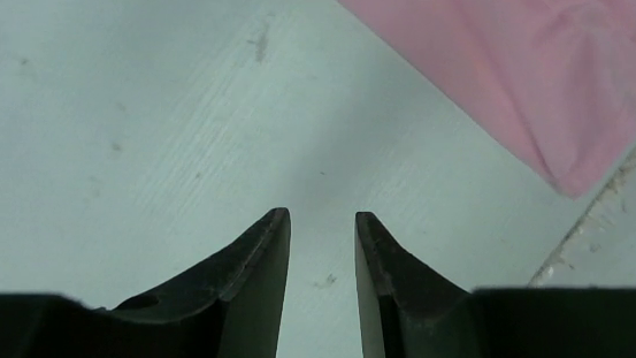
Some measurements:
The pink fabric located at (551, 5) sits 29.4 centimetres from the gripper's fingertips.
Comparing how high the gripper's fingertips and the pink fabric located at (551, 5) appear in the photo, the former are lower.
